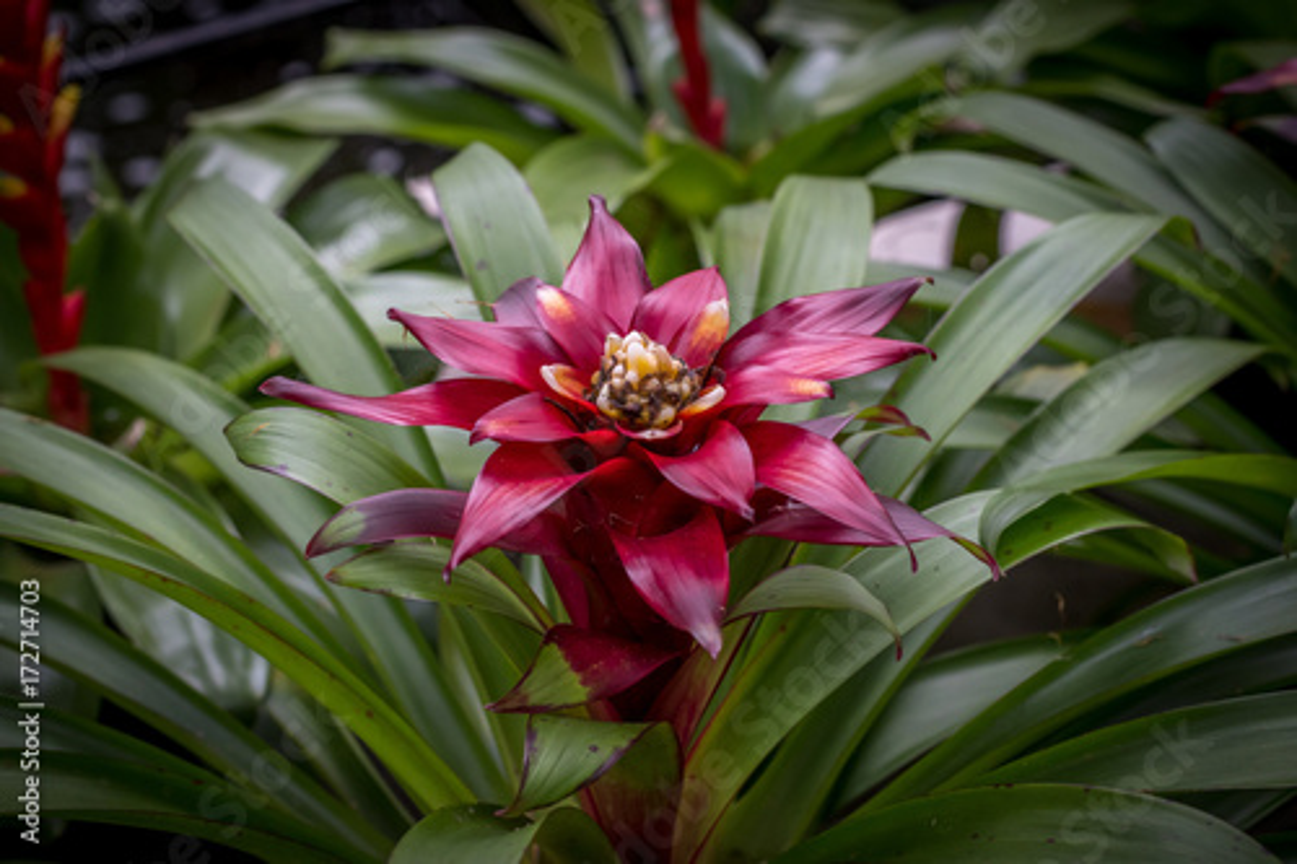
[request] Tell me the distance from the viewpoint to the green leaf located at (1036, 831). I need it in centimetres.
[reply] About 47.2 cm
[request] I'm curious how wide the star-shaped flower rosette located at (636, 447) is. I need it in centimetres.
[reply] About 15.1 cm
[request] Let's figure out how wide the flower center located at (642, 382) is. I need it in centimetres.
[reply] About 2.6 cm
